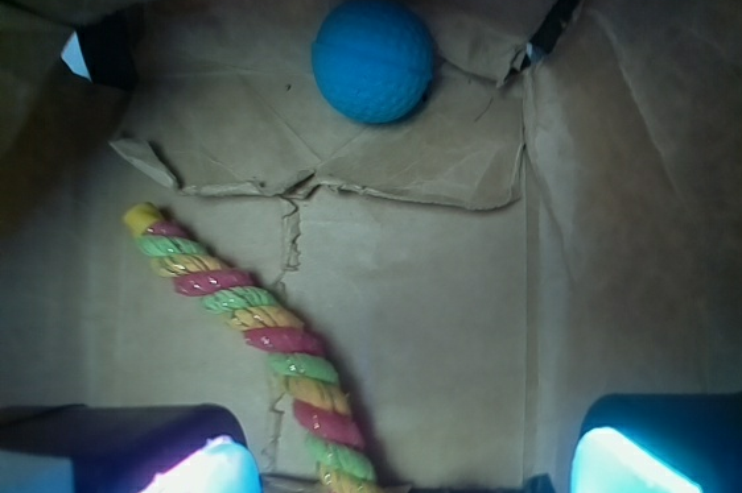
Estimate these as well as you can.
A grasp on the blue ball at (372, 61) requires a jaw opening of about 4.0cm.
